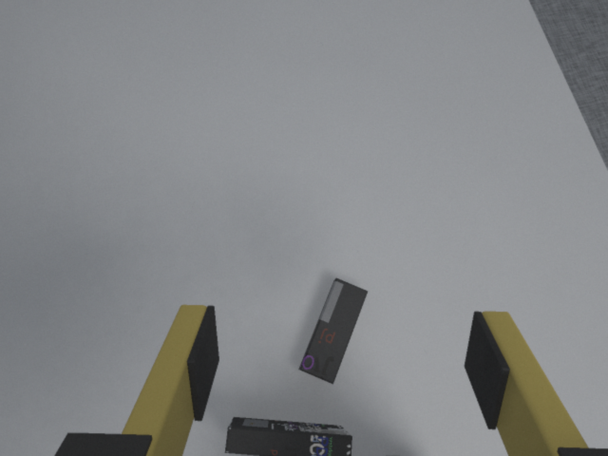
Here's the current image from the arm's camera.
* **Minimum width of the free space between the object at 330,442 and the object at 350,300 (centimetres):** 2.1 cm
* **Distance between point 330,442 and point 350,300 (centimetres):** 7.3 cm
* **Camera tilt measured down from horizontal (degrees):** 75 degrees
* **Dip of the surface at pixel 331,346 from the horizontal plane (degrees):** 0 degrees
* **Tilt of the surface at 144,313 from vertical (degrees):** 90 degrees
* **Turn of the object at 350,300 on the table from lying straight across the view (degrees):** 68 degrees
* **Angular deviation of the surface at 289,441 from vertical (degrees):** 90 degrees
